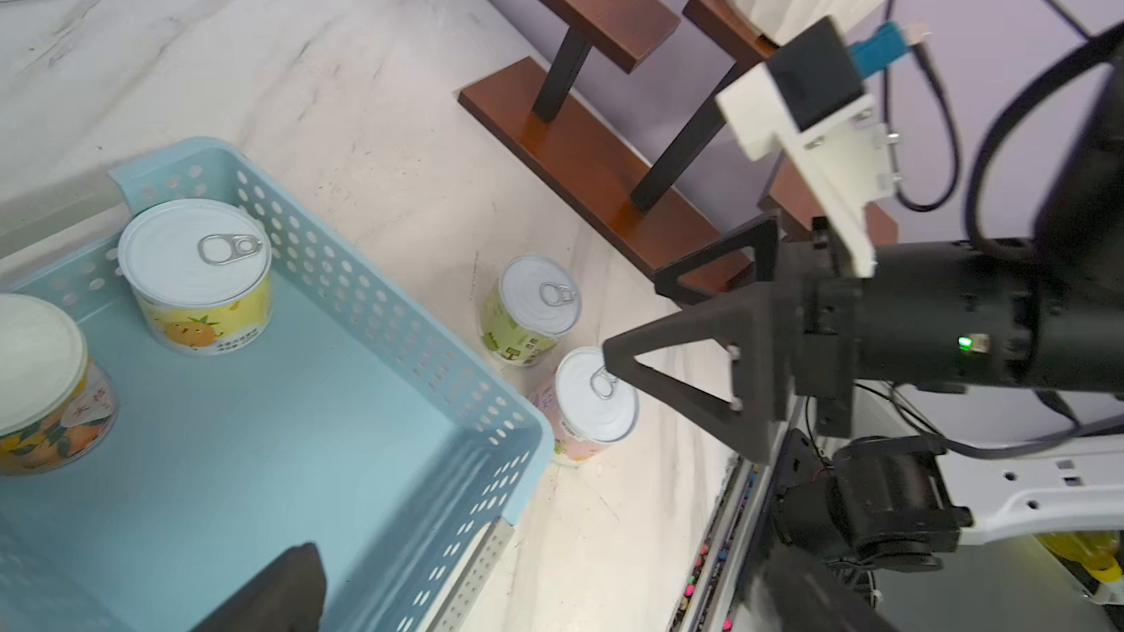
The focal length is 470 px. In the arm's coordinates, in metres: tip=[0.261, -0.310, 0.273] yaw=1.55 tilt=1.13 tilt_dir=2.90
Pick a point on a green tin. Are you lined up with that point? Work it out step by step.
Green tin: at (533, 312)
Where the gripper would land, going straight down: (382, 631)
Error right in the image: about 0.071 m
Error up in the image: about 0.202 m
Image right, in the arm's axes = (cos(yaw), sin(yaw)) = (cos(1.55), sin(1.55)) = (0.021, 1.000)
Image up, in the arm's axes = (-sin(yaw), cos(yaw)) = (-1.000, 0.021)
Move = error right * image right + error up * image up = 0.071 * (0.021, 1.000) + 0.202 * (-1.000, 0.021) = (-0.201, 0.075) m
Target = tip + move = (0.261, -0.310) + (-0.201, 0.075) = (0.060, -0.235) m
Distance to move = sqrt((-0.201)^2 + 0.075^2) = 0.215 m
Lined up (within 0.02 m)? 0.215 >= 0.02, so no
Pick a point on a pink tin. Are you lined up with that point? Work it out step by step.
Pink tin: at (594, 406)
Where the gripper would land, going straight down: (382, 631)
Error right in the image: about 0.124 m
Error up in the image: about 0.137 m
Image right, in the arm's axes = (cos(yaw), sin(yaw)) = (cos(1.55), sin(1.55)) = (0.021, 1.000)
Image up, in the arm's axes = (-sin(yaw), cos(yaw)) = (-1.000, 0.021)
Move = error right * image right + error up * image up = 0.124 * (0.021, 1.000) + 0.137 * (-1.000, 0.021) = (-0.134, 0.127) m
Target = tip + move = (0.261, -0.310) + (-0.134, 0.127) = (0.127, -0.183) m
Distance to move = sqrt((-0.134)^2 + 0.127^2) = 0.185 m
Lined up (within 0.02 m)? 0.185 >= 0.02, so no
